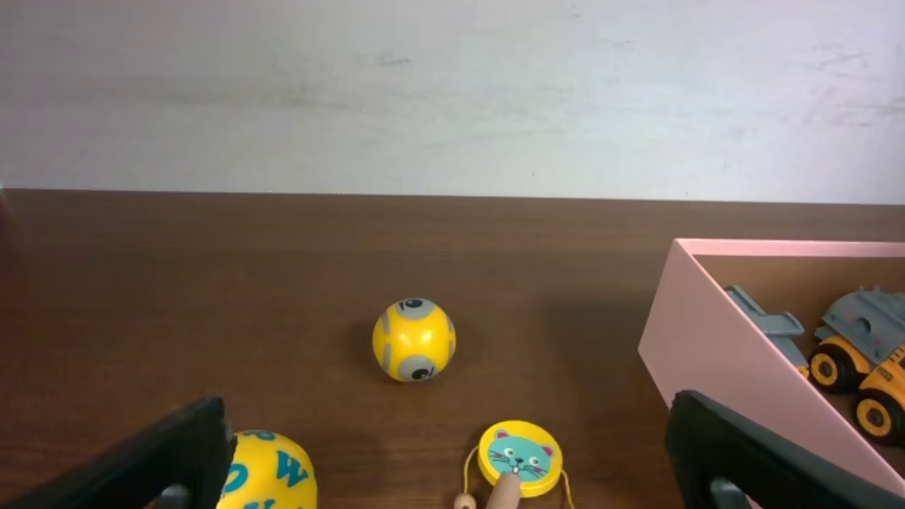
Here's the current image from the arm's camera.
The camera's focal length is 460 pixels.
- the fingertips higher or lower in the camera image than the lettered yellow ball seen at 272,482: Higher
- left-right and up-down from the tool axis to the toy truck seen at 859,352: Right 27.8 cm, down 12.4 cm
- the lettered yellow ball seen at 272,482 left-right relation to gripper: Left
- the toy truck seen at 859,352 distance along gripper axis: 18.0 cm
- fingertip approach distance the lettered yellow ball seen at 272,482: 6.2 cm
